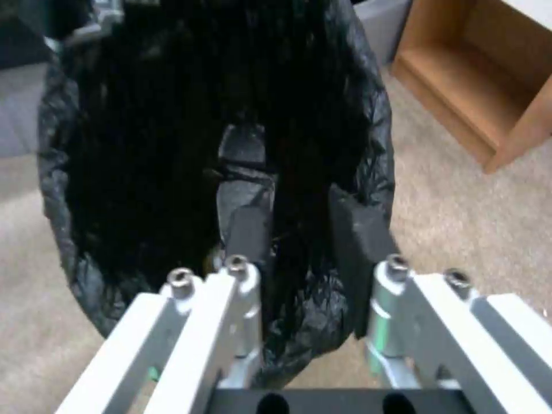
[request] Estimate the distance from the camera to point (3, 65).
[reply] Close to 20.5 inches.
[request] Estimate the distance from the camera to point (69, 221).
[reply] Close to 7.6 inches.
[request] Estimate the distance from the camera to point (386, 38).
[reply] Close to 34.9 inches.
[request] Estimate the distance from the camera to point (477, 219).
[reply] Close to 27.0 inches.
[request] Estimate the distance from the camera to point (121, 105).
[reply] Close to 10.0 inches.
[request] Estimate the distance from the camera to point (12, 330).
[reply] Close to 18.9 inches.
[request] What depth does the camera see point (504, 133) at?
[reply] Around 29.4 inches.
